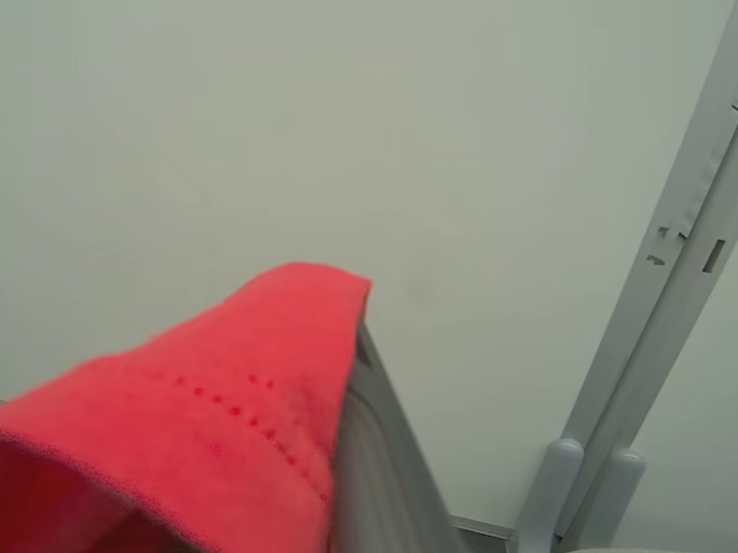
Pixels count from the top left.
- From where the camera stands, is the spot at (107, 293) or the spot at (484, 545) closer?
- The spot at (107, 293).
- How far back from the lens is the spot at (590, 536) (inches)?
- 25.6 in.
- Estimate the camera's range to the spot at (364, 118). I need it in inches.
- 20.4 in.
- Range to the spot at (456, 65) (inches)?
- 19.6 in.
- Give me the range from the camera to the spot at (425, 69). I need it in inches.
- 19.7 in.
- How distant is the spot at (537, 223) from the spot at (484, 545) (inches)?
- 17.1 in.
